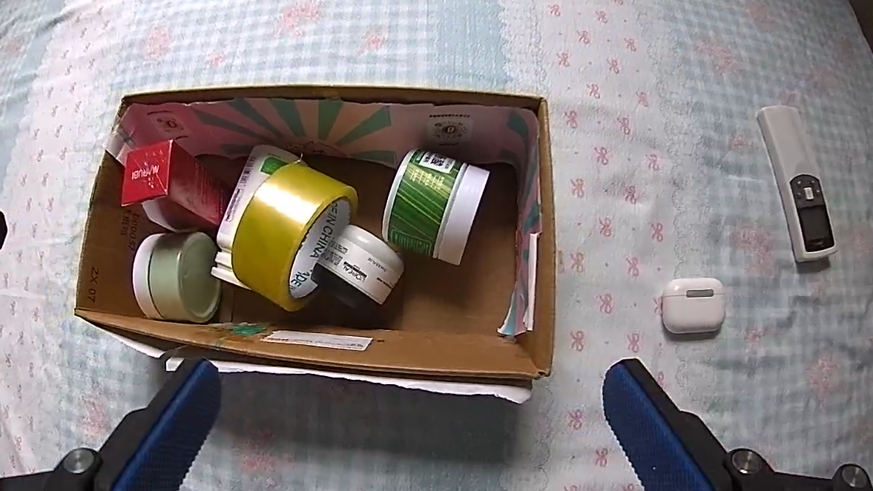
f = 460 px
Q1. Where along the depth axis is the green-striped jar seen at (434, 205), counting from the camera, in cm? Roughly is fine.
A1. Approx. 28 centimeters.

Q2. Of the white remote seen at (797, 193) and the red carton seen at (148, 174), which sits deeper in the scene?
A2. The white remote.

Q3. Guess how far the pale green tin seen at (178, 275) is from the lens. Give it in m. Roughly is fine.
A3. Approx. 0.29 meters.

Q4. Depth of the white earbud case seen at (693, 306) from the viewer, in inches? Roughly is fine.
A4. Approx. 12 inches.

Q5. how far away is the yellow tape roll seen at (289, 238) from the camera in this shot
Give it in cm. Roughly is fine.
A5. Approx. 26 centimeters.

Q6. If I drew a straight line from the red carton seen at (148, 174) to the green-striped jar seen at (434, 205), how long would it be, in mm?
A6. Approx. 191 millimeters.

